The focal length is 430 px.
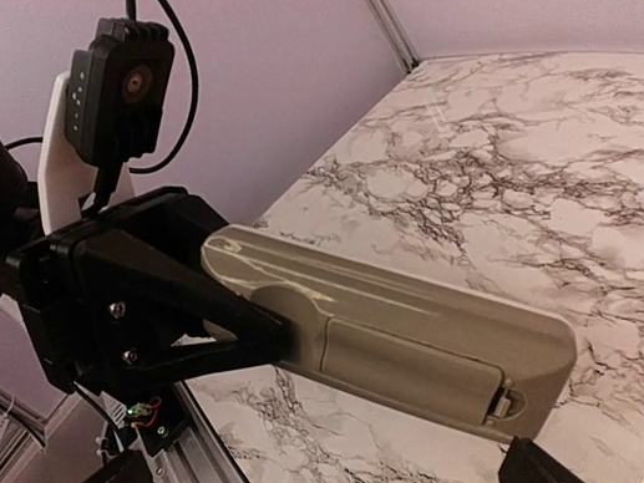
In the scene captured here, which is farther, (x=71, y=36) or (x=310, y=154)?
(x=310, y=154)

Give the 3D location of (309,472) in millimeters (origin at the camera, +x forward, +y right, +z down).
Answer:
(313, -10, 186)

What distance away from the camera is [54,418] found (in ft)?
1.942

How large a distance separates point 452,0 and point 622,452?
0.737 m

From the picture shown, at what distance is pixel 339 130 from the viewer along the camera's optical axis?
32.57 inches

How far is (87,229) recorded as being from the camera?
0.152 metres

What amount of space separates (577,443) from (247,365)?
223 mm

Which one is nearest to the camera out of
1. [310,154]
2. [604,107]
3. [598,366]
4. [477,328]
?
[477,328]

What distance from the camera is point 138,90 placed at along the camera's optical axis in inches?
5.59

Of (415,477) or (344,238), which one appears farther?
(344,238)

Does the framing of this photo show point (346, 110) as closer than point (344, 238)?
No

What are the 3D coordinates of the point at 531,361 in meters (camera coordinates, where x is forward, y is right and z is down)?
(0.111, 0.060, 0.034)

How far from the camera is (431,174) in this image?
1.681 ft

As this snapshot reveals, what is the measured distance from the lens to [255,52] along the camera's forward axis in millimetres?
698

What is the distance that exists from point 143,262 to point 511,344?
122mm

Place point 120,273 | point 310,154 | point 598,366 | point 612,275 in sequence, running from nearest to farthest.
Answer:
point 120,273
point 598,366
point 612,275
point 310,154

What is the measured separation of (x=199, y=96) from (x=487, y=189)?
476mm

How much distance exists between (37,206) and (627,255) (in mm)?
418

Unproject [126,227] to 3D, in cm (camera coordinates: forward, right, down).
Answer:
(16.2, -7.9, -0.6)

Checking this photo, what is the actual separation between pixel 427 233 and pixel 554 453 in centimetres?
26.4

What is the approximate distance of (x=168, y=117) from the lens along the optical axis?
64.3 centimetres

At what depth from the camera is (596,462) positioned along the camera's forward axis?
20.5cm

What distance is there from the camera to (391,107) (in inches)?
27.97
